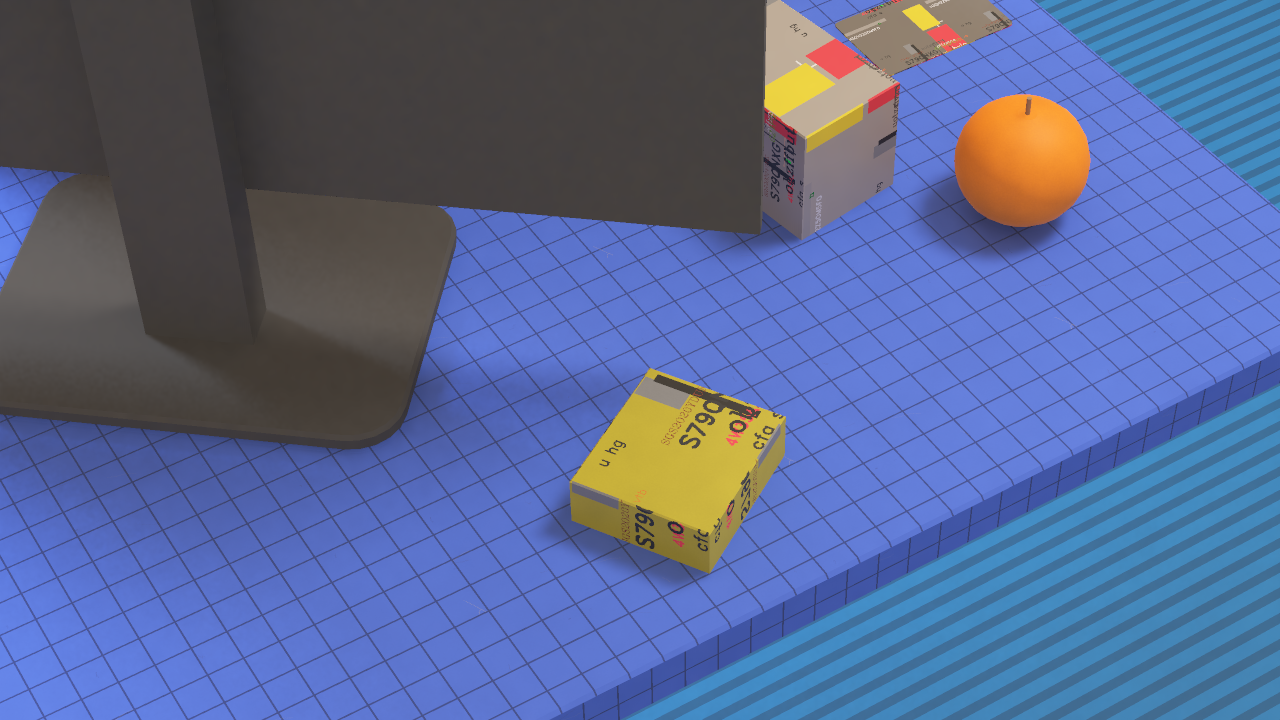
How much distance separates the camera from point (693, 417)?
1192 millimetres

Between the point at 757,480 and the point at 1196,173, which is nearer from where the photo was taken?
the point at 757,480

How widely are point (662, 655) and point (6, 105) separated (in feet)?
1.321

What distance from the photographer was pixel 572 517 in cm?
118.4

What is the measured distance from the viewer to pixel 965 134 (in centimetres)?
129.7

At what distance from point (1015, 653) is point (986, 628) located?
34 mm

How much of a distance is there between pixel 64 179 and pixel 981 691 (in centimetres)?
99.2

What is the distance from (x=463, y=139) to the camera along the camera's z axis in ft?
3.847

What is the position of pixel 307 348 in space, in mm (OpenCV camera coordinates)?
(-163, -6, 1254)

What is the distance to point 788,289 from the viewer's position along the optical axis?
50.78 inches

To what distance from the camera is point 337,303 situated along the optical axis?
127.5 cm

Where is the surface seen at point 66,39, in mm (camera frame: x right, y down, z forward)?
(-261, -146, 1165)

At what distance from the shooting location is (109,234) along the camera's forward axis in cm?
131.3

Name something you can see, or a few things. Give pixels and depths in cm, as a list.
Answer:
- box [678,469]: 116.9 cm

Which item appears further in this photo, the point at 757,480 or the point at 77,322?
the point at 77,322

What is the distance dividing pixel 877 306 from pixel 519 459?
0.663 feet

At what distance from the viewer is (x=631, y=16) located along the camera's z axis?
1.106m

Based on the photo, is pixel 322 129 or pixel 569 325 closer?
pixel 322 129
